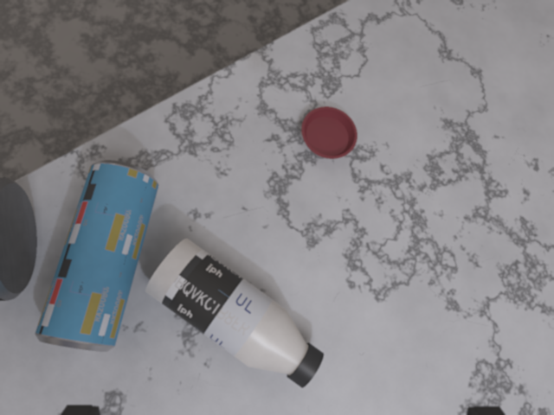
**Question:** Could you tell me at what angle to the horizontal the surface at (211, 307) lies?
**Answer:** 18°

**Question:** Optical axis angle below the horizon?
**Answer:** 71°

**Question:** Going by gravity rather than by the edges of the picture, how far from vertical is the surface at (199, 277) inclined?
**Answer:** 81°

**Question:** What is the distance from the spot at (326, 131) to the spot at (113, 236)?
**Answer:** 21 centimeters

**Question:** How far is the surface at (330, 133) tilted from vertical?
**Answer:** 90°

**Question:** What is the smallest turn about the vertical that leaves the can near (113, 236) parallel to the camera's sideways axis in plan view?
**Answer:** 80°

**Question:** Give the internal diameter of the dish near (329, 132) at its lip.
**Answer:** 5 centimeters

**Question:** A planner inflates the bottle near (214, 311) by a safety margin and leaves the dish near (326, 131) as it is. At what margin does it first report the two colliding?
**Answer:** 13 centimeters

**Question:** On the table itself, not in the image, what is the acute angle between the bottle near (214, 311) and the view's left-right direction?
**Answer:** 34°

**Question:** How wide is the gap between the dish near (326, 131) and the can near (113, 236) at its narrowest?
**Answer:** 14 centimeters

